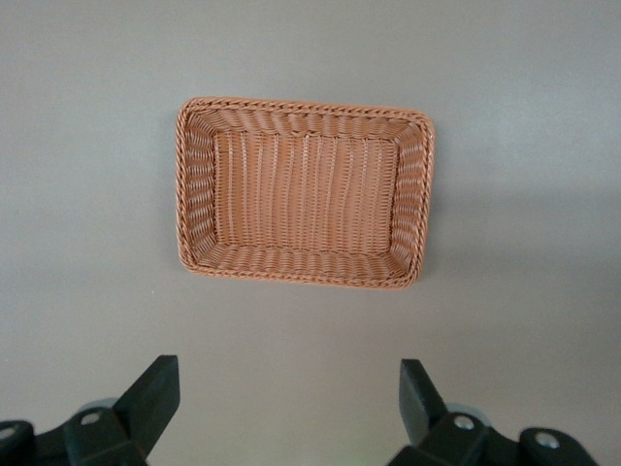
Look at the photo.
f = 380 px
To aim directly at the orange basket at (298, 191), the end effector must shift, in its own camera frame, up.
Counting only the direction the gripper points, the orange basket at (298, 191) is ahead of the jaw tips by 413 mm.
